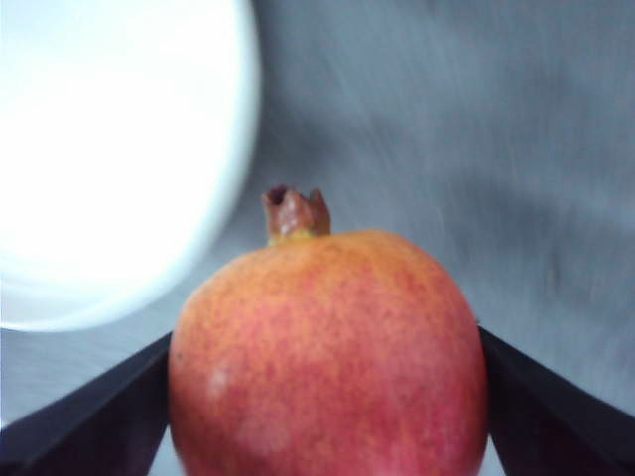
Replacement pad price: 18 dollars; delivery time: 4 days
is the surface at (73, 247) behind the fruit at pixel (327, 358) depth-wise
(yes/no)
Answer: Yes
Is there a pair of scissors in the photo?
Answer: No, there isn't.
Between the surface at (537, 312) and the fruit at pixel (327, 358), how far is it? Answer in a sentence.
Answer: The surface at (537, 312) lies at a distance from the fruit at pixel (327, 358) of about 5.1 inches.
For the surface at (480, 264) and the surface at (276, 332), whose distance to the camera is larger? Answer in a sentence.
Answer: Of the pair the surface at (480, 264) and the surface at (276, 332), the one farther out is the surface at (480, 264).
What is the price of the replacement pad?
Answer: The replacement pad costs 18 dollars.
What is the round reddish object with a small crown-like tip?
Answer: It is a pomegranate.
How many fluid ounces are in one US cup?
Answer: There are 8 fluid ounces in one US cup.
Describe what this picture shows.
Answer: A close-up of a red pomegranate near dark gripper fingers, with a blurry white rounded object on a dark grey surface behind it.
